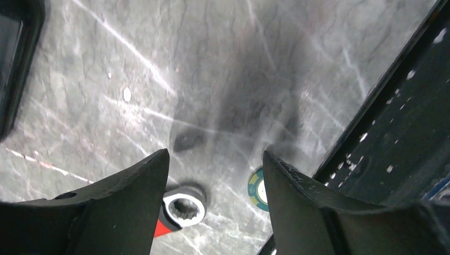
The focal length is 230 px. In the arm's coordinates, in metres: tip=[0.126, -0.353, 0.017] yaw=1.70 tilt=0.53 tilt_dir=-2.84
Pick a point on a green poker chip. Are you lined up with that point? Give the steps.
Green poker chip: pixel (257, 188)
Spot straight below the gripper: (216, 151)
Offset right in the image ≈ 0.030 m
Offset up in the image ≈ -0.028 m
Image right, in the arm's axes = (cos(yaw), sin(yaw)) = (cos(1.70), sin(1.70)) = (-0.129, 0.992)
Image up, in the arm's axes = (-sin(yaw), cos(yaw)) = (-0.992, -0.129)
Move = offset right * image right + offset up * image up = 0.030 * (-0.129, 0.992) + (-0.028) * (-0.992, -0.129) = (0.024, 0.033) m
Target = tip + move = (0.126, -0.353) + (0.024, 0.033) = (0.150, -0.320) m
Length of the move = sqrt(0.024^2 + 0.033^2) = 0.041 m
Lined up (within 0.02 m)? 0.041 >= 0.02, so no
